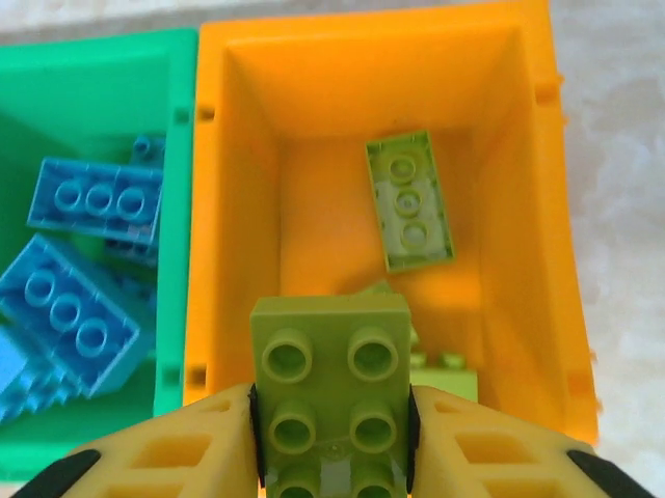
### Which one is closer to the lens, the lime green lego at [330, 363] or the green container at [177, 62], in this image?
the lime green lego

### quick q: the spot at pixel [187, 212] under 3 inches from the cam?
nope

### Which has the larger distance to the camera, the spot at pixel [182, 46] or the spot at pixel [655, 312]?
the spot at pixel [655, 312]

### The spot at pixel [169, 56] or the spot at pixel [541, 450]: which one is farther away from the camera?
the spot at pixel [169, 56]

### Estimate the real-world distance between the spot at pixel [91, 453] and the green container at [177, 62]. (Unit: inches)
roughly 5.2 inches

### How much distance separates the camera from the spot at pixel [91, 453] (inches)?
roughly 2.5 inches

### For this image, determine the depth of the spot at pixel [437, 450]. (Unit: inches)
roughly 2.5 inches

